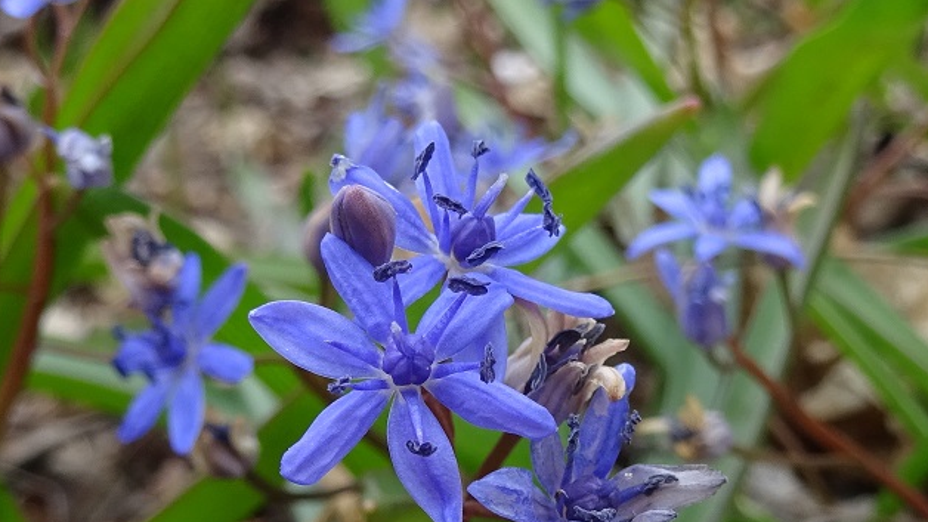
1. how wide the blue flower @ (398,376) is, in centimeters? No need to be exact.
Maybe 2 cm.
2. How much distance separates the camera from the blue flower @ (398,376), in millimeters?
Close to 116 mm.
